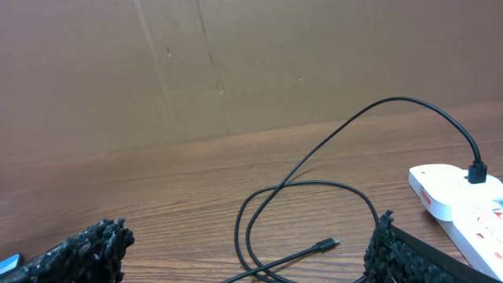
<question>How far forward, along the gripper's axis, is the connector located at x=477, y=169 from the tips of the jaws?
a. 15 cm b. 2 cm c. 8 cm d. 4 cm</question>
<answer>a.</answer>
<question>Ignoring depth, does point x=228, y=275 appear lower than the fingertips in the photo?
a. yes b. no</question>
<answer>a.</answer>
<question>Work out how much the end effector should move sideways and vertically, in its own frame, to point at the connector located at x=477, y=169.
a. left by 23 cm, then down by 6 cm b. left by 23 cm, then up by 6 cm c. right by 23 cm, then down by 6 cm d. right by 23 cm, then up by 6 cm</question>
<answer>c.</answer>
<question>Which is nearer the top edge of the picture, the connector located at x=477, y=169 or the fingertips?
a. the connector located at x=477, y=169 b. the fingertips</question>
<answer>a.</answer>
